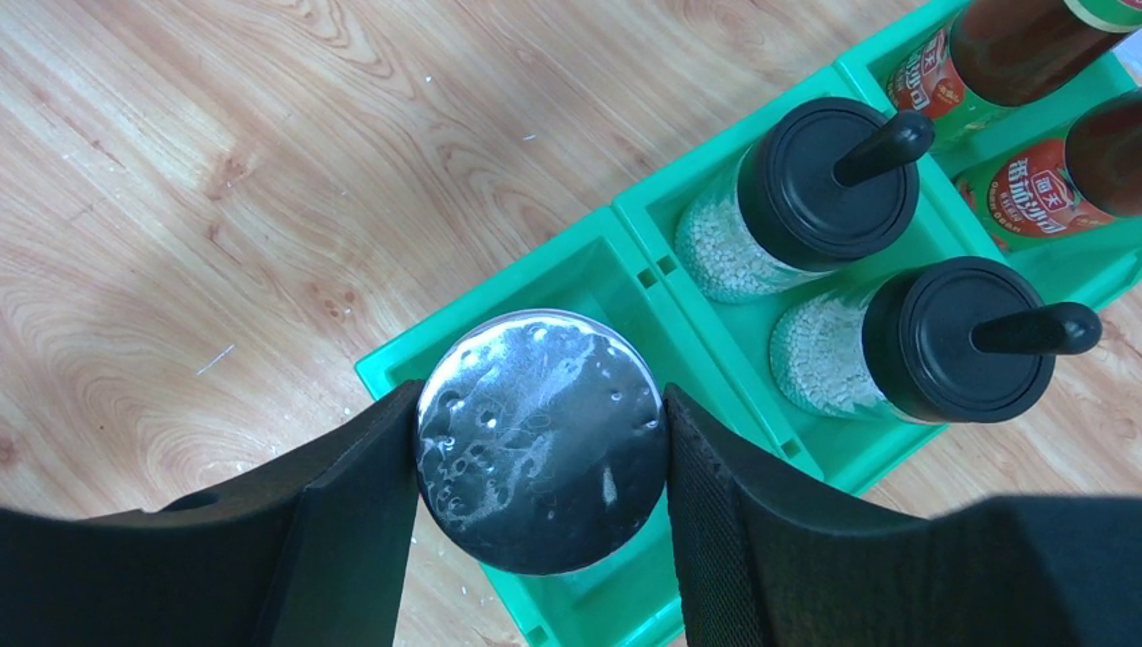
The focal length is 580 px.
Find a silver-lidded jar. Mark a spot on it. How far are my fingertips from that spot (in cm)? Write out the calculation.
Where the fingertips would meet: pixel (542, 396), depth ≈ 14.9 cm
Silver-lidded jar: pixel (540, 430), depth ≈ 12.4 cm
Ahead = object depth − fingertip depth = 12.4 − 14.9 = -2.5 cm
Right of the fingertips ≈ 0.1 cm
Down from the fingertips ≈ 0.4 cm
Total distance = √(ahead² + right² + down²) = √((-2.5)² + 0.1² + 0.4²) = 2.5 cm
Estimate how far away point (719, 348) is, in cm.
23.4
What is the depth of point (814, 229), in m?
0.210
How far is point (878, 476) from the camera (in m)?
0.276
